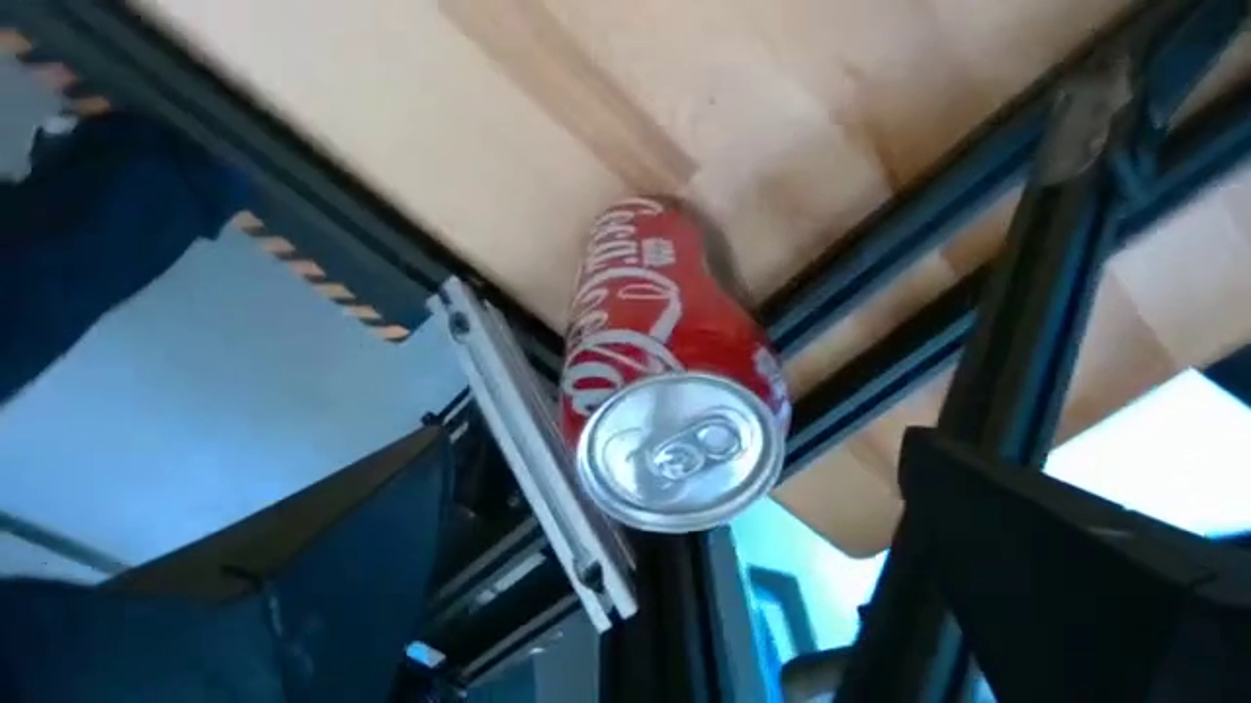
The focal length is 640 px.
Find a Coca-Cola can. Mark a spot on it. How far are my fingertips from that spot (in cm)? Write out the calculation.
Where the fingertips would meet: at (685, 459), depth ≈ 10.9 cm
Coca-Cola can: at (675, 401), depth ≈ 16.3 cm
Forward = object depth − fingertip depth = 16.3 − 10.9 = 5.4 cm
Right of the fingertips ≈ 0.3 cm
Down from the fingertips ≈ -0.6 cm
Straight-line distance = √(forward² + right² + down²) = √(5.4² + 0.3² + (-0.6)²) = 5.4 cm
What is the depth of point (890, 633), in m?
0.150
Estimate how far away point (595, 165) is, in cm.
25.3
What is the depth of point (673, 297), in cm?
17.9
